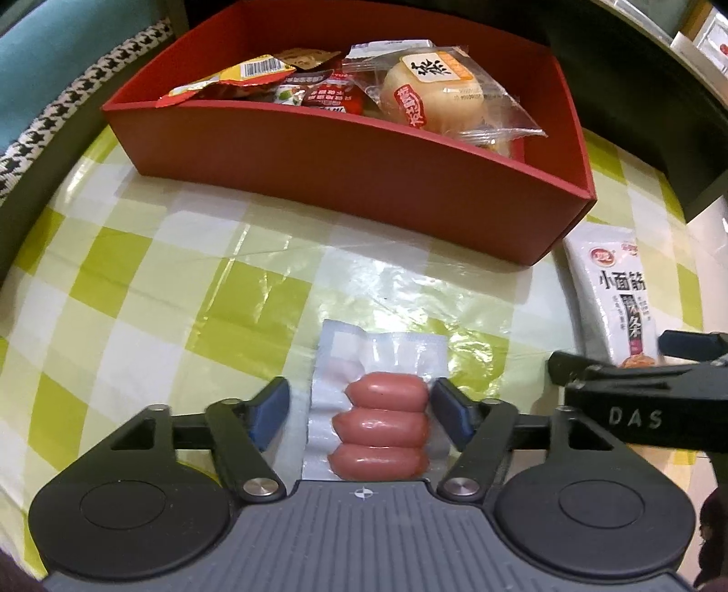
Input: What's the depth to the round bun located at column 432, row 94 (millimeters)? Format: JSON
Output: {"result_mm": 141}
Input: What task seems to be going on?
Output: Picking up packaged snacks, likely to put in the box
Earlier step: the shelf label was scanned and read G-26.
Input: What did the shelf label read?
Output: The shelf label read G-26.
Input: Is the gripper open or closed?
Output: Open
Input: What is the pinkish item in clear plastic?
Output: A pack of small sausages
